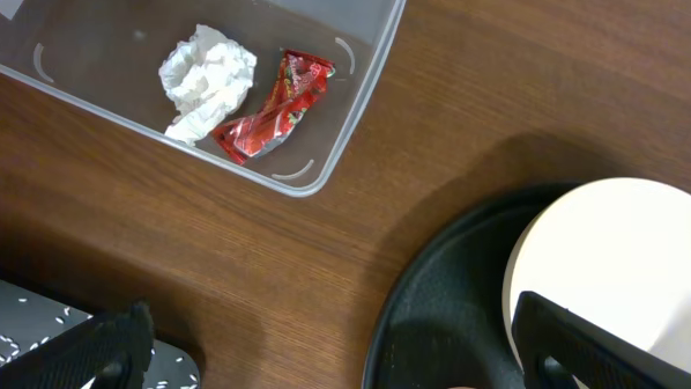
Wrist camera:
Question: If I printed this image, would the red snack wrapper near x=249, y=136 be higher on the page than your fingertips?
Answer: yes

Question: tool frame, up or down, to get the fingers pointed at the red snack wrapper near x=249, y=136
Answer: down

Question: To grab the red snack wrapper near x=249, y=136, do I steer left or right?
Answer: left

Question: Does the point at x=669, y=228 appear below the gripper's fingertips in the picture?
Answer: no

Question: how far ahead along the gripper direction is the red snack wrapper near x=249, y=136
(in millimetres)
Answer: 212

